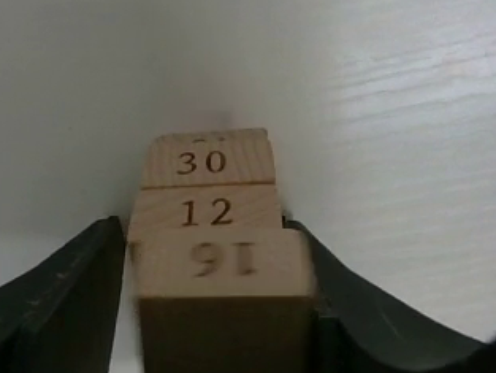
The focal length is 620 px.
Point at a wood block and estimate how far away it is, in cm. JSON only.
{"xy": [214, 156], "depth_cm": 12.0}
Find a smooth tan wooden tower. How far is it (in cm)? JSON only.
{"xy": [225, 288], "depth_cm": 8.5}
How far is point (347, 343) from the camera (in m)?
0.073
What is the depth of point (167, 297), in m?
0.084
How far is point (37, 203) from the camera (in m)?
0.146
